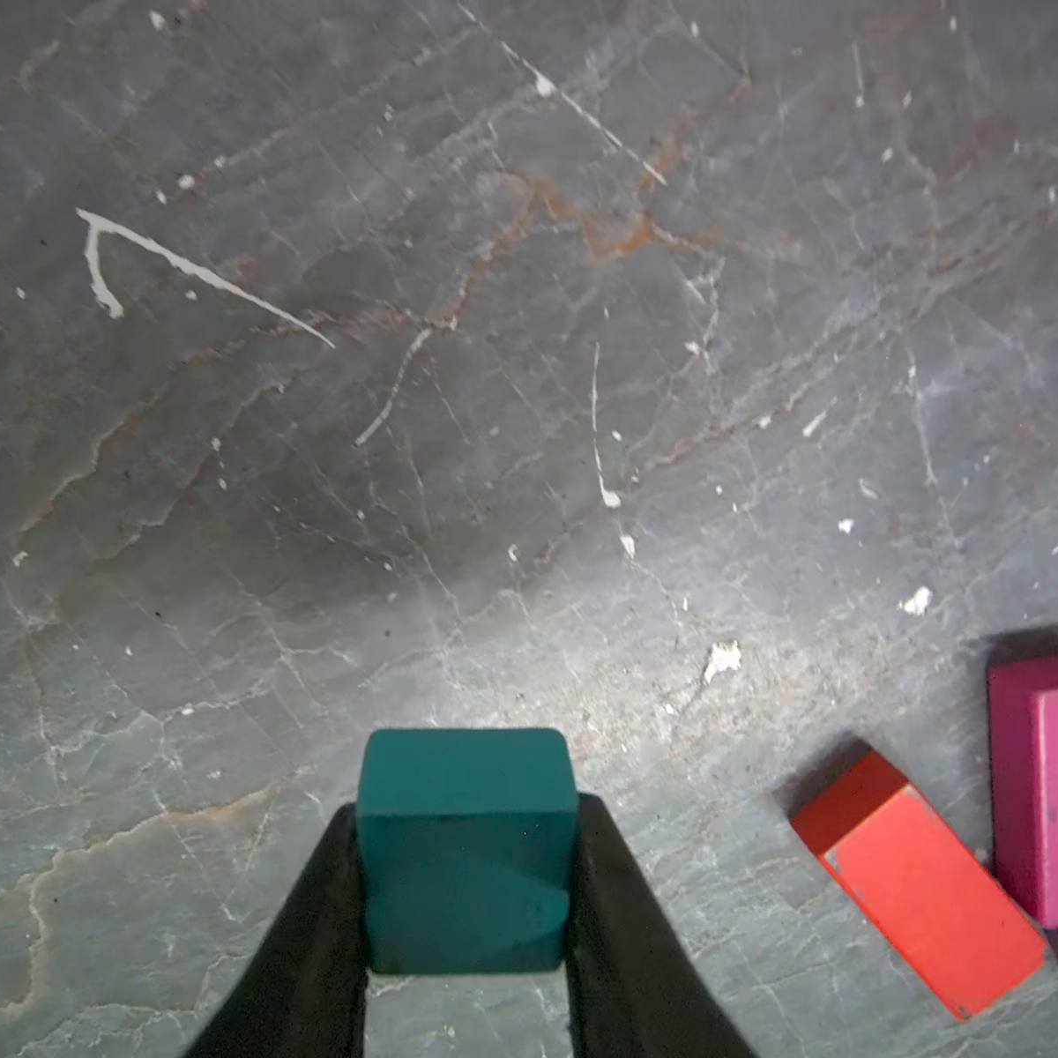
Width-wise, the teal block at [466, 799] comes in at 28 mm.
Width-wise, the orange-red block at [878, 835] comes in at 29 mm.
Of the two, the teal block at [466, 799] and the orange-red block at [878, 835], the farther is the orange-red block.
